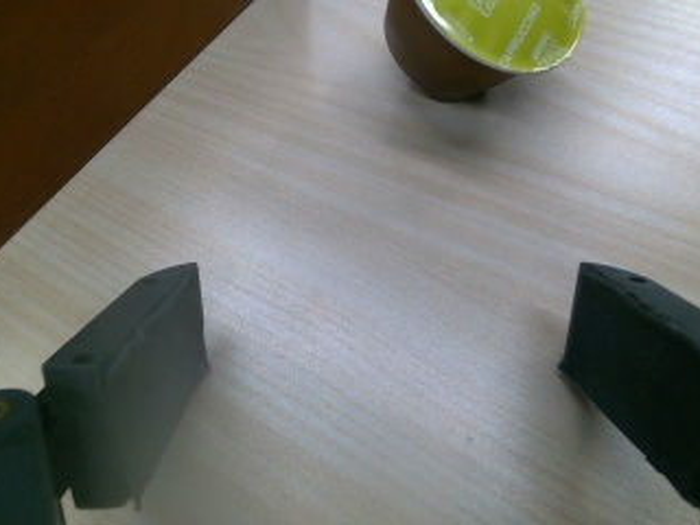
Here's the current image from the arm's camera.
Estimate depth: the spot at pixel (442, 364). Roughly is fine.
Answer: approximately 10 centimetres
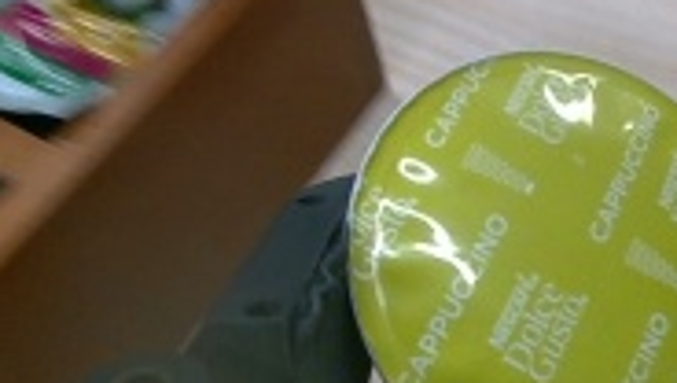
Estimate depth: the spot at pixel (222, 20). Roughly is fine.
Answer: approximately 13 centimetres
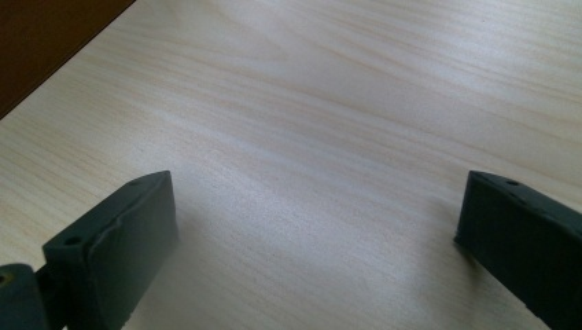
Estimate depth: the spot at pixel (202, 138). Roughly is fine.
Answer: approximately 12 centimetres
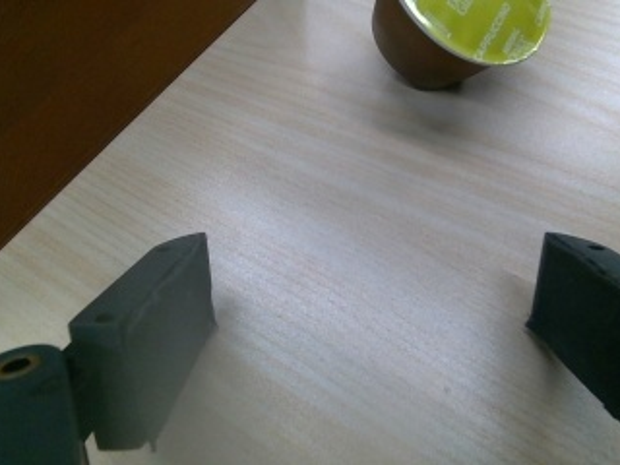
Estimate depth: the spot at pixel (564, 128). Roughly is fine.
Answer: approximately 13 centimetres
